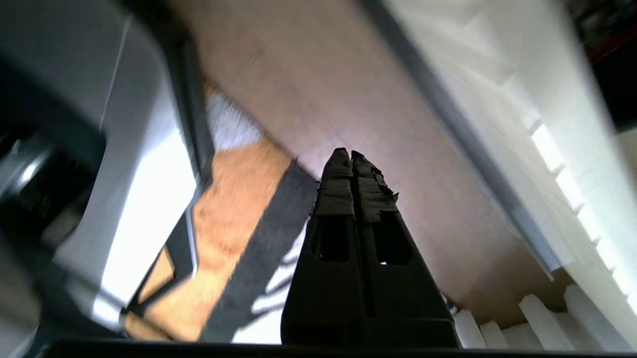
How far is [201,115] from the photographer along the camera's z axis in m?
0.305

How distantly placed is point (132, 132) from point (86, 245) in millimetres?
132

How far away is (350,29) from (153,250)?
38.9 centimetres

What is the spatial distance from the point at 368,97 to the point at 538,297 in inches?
27.30

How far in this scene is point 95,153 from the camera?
278 millimetres

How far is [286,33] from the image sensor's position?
466mm

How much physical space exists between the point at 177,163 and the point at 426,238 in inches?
21.15

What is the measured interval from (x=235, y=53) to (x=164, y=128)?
0.821 feet

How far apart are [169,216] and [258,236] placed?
296 mm

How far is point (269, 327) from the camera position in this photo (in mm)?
714

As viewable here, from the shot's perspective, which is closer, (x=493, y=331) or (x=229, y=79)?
(x=229, y=79)

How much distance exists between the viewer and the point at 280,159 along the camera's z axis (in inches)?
22.17

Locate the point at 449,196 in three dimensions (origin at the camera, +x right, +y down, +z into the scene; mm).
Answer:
(252, 32, 625)

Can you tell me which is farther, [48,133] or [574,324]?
[574,324]

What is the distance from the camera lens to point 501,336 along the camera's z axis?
798 mm

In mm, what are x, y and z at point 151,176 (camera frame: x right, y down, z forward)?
(-155, -3, 294)

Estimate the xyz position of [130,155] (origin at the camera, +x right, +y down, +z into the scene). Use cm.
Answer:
(-16.6, -2.1, 27.9)

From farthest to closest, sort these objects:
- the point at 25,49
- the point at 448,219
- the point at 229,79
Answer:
the point at 448,219, the point at 229,79, the point at 25,49

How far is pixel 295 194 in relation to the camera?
0.595 m

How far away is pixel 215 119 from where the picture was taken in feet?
1.711

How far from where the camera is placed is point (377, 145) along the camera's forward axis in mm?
562

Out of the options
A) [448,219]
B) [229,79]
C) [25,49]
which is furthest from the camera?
[448,219]

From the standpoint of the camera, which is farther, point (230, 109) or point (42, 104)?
point (230, 109)
